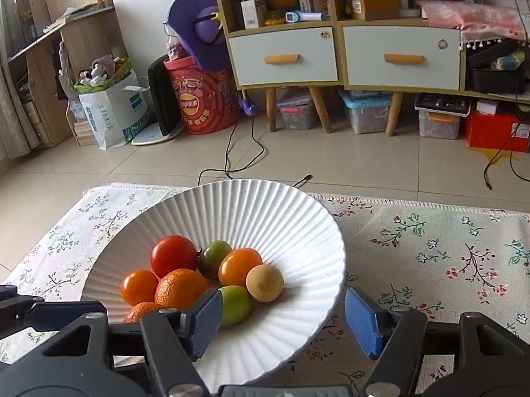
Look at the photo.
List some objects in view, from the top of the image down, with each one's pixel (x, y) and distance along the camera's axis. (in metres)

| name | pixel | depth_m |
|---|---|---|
| red bucket | [208, 104] | 1.252 |
| white shopping bag | [115, 114] | 1.336 |
| clear plastic storage box | [367, 114] | 1.065 |
| clear plastic storage box | [302, 117] | 1.156 |
| clear plastic storage box | [432, 124] | 0.991 |
| white fluted plate | [292, 231] | 0.261 |
| red tomato | [172, 252] | 0.243 |
| green lime | [210, 258] | 0.253 |
| orange fruit | [234, 269] | 0.234 |
| beige round fruit | [264, 282] | 0.215 |
| orange fruit | [138, 286] | 0.219 |
| orange fruit | [180, 288] | 0.214 |
| green lime | [236, 300] | 0.213 |

